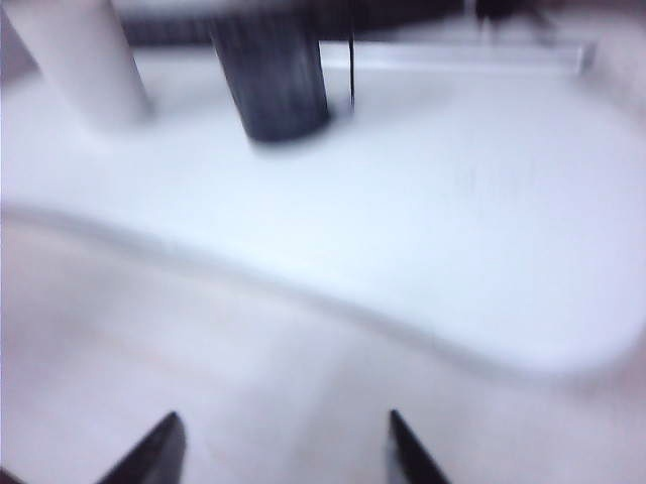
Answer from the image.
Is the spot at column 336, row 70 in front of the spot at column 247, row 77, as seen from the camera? no
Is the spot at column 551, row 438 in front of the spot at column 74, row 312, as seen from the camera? yes
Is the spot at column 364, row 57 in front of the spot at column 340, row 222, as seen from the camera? no
